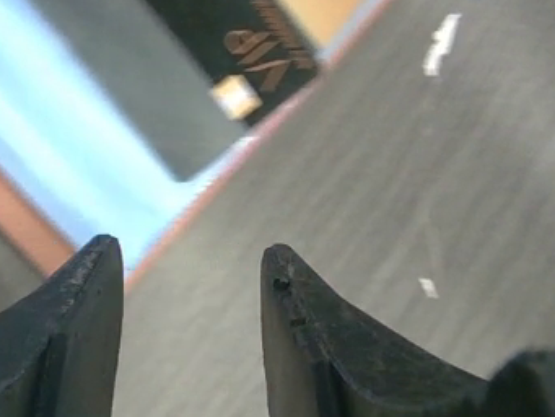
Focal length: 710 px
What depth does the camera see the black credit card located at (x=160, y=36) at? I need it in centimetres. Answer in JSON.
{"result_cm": 19.0}

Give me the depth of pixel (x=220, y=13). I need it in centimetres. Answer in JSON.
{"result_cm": 19.5}

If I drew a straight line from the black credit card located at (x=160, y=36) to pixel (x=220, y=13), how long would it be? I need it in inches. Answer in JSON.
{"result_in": 0.7}

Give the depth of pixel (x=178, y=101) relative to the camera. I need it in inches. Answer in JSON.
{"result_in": 7.6}

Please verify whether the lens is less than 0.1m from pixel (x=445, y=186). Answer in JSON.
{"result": false}

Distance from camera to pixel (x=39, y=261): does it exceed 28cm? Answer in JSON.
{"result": false}

